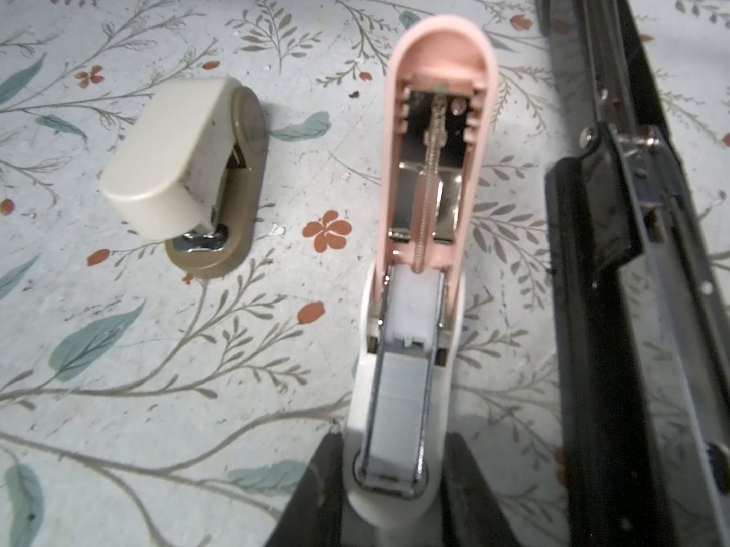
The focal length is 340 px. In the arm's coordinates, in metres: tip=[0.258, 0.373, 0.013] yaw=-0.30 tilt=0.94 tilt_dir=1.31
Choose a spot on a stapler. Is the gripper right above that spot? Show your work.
Stapler: pixel (182, 175)
Where the gripper would land: (389, 453)
Error right in the image ≈ -0.054 m
Error up in the image ≈ 0.063 m
Image right, in the arm's axes = (cos(yaw), sin(yaw)) = (cos(-0.30), sin(-0.30)) = (0.955, -0.296)
Image up, in the arm's axes = (-sin(yaw), cos(yaw)) = (0.296, 0.955)
Move = error right * image right + error up * image up = -0.054 * (0.955, -0.296) + 0.063 * (0.296, 0.955) = (-0.033, 0.076) m
New position = tip + move = (0.258, 0.373) + (-0.033, 0.076) = (0.225, 0.449) m
Length of the move = sqrt((-0.033)^2 + 0.076^2) = 0.083 m
Lined up (within 0.02 m)? 0.083 >= 0.02, so no
